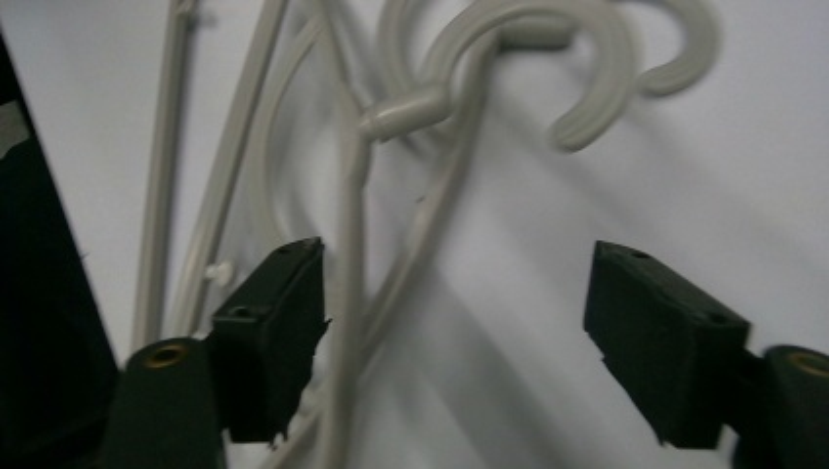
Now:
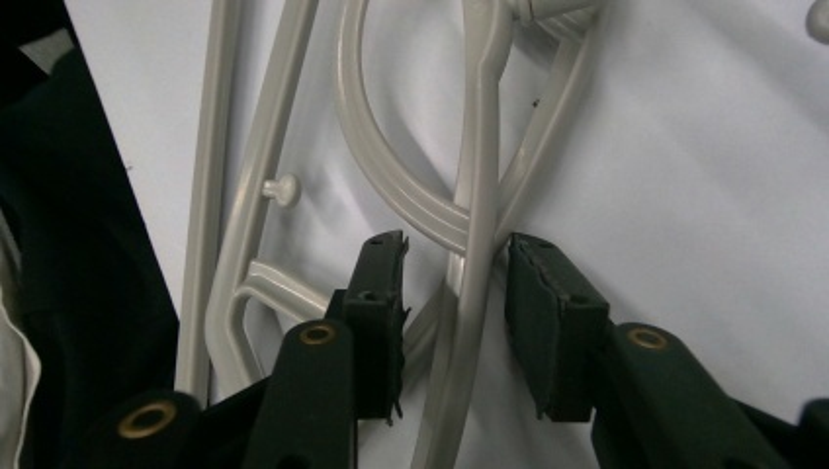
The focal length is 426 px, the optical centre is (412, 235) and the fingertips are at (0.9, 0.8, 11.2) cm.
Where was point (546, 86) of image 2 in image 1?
[428, 186]
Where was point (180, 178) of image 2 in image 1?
[132, 263]
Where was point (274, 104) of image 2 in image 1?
[216, 201]
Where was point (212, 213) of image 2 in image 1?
[153, 291]
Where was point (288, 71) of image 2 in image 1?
[227, 174]
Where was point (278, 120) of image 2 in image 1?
[220, 214]
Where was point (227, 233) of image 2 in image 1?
[171, 308]
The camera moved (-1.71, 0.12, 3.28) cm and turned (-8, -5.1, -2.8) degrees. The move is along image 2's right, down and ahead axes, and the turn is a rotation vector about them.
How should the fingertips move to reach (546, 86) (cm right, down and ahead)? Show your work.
Match in image 1: (428, 186)
Lens distortion: small
Corrected for the turn = (428, 186) rotated by (8, 5.1, 2.8) degrees = (471, 126)
Shift in x = 471 - 546 = -75 px
Pixels from centre = 471 - 412 = 59 px
Depth = (focal length * move right - pixels from centre * move ahead) / shift = (426 * (-1.71) - 59 * 3.28) / (-75) = (-728.46 - 193.52) / (-75) = -921.98 / (-75) = 12.3 cm
Right of the camera = (x - centre x) * depth / focal length = (546 - 412) * 12.3 / 426 = 3.9 cm
Down from the camera = (y - centre y) * depth / focal length = (86 - 235) * 12.3 / 426 = -4.3 cm
Offset = (right, down, depth) - fingertips = (3.9, -4.3, 12.3) - (0.9, 0.8, 11.2) = (3.0, -5.1, 1.1) cm
Is that point where the fingertips would close? no
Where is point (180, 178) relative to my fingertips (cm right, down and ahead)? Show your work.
Match in image 1: (132, 263)
Lens distortion: small
Corrected for the turn = (132, 263) rotated by (8, 5.1, 2.8) degrees = (183, 191)
Shift in y = 191 - 178 = 13 px
Pixels from centre = 191 - 235 = -44 px
Depth = (focal length * move down - pixels from centre * move ahead) / shift = (426 * 0.12 - (-44) * 3.28) / 13 = (51.12 - (-144.32)) / 13 = 195.44 / 13 = 15.0 cm
Right of the camera = (x - centre x) * depth / focal length = (180 - 412) * 15.0 / 426 = -8.2 cm
Down from the camera = (y - centre y) * depth / focal length = (178 - 235) * 15.0 / 426 = -2.0 cm
Offset = (right, down, depth) - fingertips = (-8.2, -2.0, 15.0) - (0.9, 0.8, 11.2) = (-9.1, -2.8, 3.8) cm
Is that point where the fingertips would close? no
